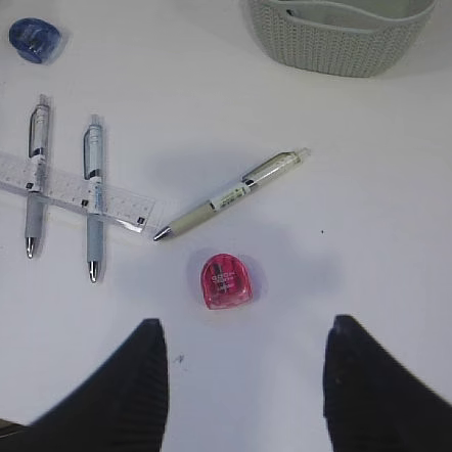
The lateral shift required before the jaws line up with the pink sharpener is 0.009 m to the left.
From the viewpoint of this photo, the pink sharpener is 0.378 m away.
